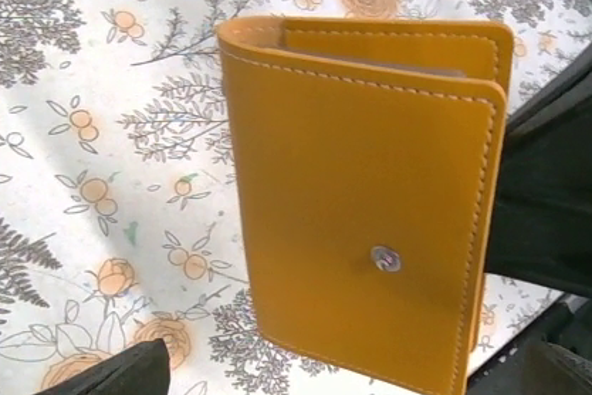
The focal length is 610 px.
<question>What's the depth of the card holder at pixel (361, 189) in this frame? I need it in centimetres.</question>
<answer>14.6 cm</answer>
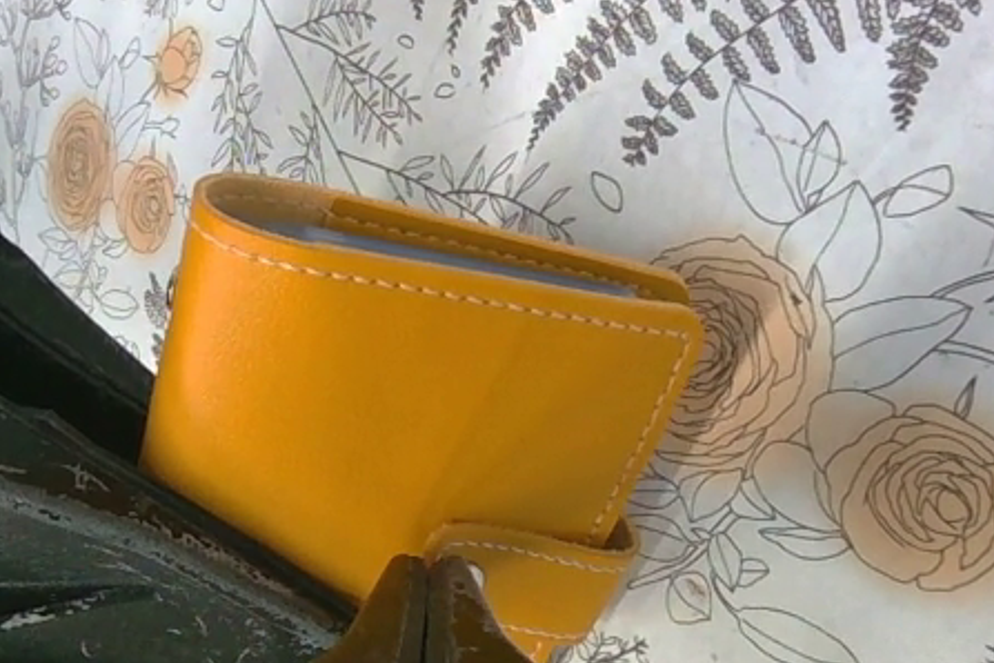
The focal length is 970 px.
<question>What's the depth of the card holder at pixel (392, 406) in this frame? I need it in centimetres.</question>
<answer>13.4 cm</answer>
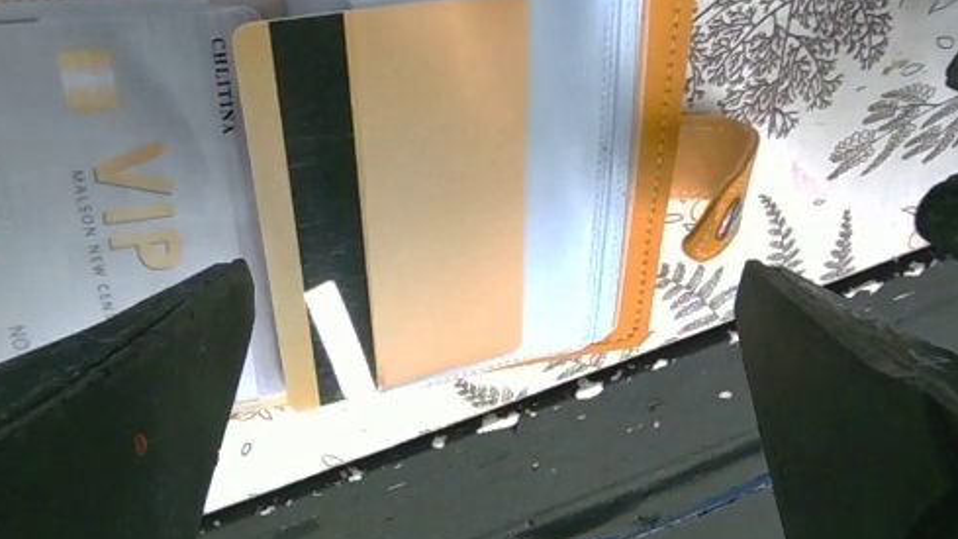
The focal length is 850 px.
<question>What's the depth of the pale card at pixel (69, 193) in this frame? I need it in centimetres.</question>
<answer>16.0 cm</answer>
